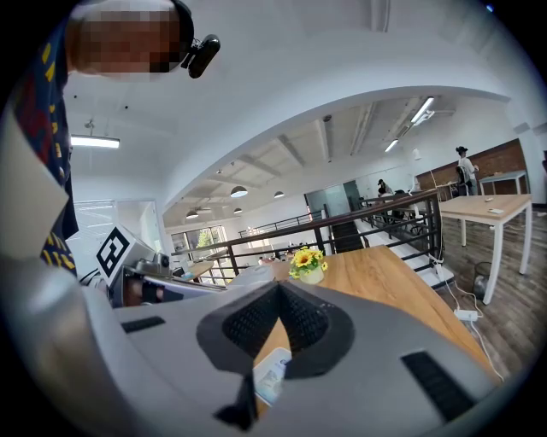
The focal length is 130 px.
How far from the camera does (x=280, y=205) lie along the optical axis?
6652 millimetres

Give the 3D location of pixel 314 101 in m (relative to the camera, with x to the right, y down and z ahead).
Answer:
(0.401, -1.243, 1.085)

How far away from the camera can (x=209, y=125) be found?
5.719ft

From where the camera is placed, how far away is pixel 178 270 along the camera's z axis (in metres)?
1.183

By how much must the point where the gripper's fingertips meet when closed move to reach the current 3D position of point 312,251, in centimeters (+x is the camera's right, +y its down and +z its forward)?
(18.7, 12.8, 54.0)

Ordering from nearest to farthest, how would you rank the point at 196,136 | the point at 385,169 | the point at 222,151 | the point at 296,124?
the point at 296,124 < the point at 222,151 < the point at 196,136 < the point at 385,169

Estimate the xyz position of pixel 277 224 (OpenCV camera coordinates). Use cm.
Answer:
(-2.3, 42.5, 664.0)

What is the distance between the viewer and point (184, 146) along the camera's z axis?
2070mm

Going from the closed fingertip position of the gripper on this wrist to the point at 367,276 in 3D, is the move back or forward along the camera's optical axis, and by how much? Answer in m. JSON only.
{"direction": "forward", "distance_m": 0.382}

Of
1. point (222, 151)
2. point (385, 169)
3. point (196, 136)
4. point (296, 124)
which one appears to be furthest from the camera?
point (385, 169)

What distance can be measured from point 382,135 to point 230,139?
5.941 meters

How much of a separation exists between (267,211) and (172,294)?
6775mm

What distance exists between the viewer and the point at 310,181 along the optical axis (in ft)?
20.657

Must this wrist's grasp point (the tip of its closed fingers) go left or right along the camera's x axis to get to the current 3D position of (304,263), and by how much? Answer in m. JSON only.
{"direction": "right", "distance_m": 0.136}

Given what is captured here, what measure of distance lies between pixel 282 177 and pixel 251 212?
8.332 feet

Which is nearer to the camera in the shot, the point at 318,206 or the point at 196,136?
the point at 196,136

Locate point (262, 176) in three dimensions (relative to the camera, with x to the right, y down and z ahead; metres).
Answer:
(-0.730, -1.981, 6.077)

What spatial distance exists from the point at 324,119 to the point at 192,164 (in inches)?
110.73

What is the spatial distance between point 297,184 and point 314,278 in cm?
626.2

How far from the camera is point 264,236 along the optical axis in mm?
1519

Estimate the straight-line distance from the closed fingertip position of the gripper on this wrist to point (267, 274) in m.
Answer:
0.672

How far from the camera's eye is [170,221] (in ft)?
15.522

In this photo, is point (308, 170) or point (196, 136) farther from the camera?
point (308, 170)

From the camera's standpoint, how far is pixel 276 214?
264.38 inches

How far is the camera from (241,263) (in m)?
5.217

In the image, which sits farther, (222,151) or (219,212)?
(219,212)

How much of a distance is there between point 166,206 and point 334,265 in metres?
3.600
